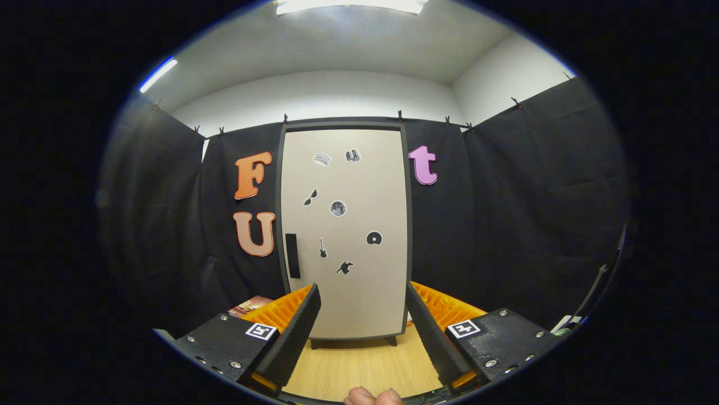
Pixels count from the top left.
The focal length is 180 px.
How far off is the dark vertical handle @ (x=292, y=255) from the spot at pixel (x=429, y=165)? approximately 102.4cm
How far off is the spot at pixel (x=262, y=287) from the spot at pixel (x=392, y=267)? approximately 89.4cm
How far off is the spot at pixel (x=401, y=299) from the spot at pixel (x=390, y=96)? approximately 179.2cm
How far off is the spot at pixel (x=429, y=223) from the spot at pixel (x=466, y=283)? approximately 60.8cm
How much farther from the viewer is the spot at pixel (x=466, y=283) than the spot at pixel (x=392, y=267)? approximately 59.2cm
